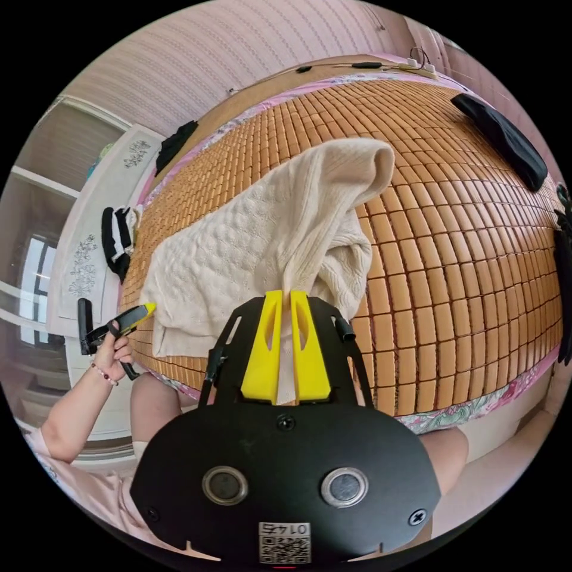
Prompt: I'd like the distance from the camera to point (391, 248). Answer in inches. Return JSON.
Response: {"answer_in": 7}

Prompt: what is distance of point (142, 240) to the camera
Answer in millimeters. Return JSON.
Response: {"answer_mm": 664}

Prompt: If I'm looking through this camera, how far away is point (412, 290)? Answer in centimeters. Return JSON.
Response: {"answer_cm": 17}

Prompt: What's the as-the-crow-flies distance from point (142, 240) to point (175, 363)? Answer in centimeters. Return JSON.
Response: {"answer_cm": 74}

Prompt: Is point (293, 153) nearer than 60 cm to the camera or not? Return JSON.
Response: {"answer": true}

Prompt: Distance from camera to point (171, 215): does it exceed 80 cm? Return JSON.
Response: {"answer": false}

